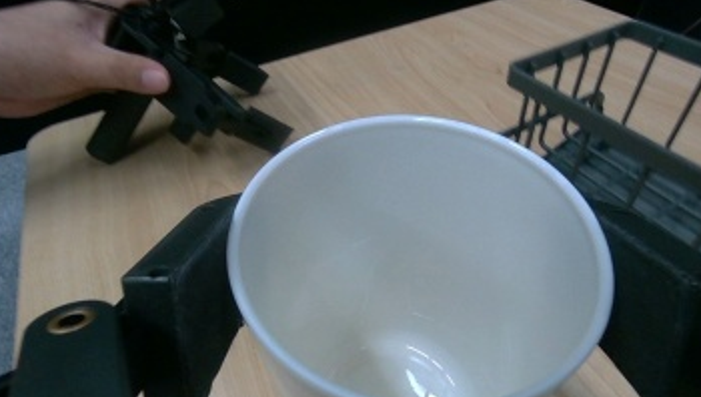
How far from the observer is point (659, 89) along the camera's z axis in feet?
1.190

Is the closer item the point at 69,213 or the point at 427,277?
the point at 427,277

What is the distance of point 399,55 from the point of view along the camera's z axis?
0.440 metres

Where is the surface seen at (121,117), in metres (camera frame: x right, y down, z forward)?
(-0.169, -0.060, 0.324)

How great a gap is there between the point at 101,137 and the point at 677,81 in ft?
1.561

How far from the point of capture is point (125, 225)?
0.290 meters

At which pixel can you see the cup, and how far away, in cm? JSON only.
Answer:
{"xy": [419, 293], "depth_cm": 13.8}

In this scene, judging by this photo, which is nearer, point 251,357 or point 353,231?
point 353,231

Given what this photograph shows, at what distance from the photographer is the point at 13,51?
255mm

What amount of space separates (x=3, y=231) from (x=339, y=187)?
1343 millimetres

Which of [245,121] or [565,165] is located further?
[245,121]

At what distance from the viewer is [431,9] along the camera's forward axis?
1.054 m

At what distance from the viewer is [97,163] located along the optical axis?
34.3 centimetres

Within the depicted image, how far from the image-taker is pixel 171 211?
29.6 centimetres

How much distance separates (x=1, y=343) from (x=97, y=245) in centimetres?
86.4

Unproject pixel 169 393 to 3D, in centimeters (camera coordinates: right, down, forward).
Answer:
(-2.9, 3.2, 7.1)

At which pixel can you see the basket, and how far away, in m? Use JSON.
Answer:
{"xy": [661, 113], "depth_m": 0.337}

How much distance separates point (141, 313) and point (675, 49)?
261mm

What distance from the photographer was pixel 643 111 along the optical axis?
0.340 metres
